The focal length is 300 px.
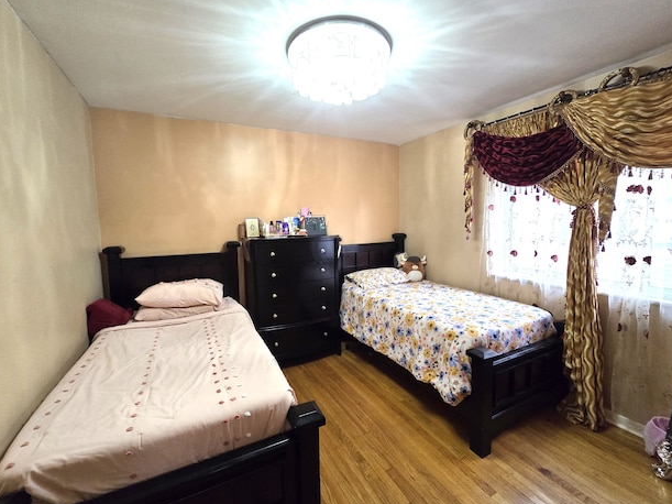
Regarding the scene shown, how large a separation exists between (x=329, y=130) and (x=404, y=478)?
2.95 m

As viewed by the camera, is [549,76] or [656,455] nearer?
[656,455]

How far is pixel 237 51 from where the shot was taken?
1.62 m

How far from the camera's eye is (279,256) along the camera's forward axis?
2732mm

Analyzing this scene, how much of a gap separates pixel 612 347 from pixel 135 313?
11.3 feet

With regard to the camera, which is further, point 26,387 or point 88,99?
point 88,99

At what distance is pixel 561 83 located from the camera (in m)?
2.14

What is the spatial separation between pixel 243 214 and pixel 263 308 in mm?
961

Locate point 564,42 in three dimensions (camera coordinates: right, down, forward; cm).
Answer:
(125, -114, 164)

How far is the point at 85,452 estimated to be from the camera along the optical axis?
91cm

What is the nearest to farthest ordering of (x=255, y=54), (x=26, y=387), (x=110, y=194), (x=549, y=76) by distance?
(x=26, y=387), (x=255, y=54), (x=549, y=76), (x=110, y=194)

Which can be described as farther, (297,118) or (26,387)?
(297,118)

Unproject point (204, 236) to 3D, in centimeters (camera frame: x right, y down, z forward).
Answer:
(-125, -15, 277)

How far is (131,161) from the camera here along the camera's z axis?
2.46m

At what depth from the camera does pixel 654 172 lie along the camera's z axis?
1.76 m

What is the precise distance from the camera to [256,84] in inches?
79.5

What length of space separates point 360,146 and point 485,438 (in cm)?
299

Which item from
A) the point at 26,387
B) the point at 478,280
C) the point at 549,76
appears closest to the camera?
the point at 26,387

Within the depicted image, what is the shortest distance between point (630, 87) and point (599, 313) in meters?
1.41

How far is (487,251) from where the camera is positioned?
2.78 meters

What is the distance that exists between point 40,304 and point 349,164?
2908 millimetres

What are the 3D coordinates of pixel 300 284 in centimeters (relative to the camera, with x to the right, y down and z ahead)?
(-34, 32, 286)

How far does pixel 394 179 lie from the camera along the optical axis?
149 inches
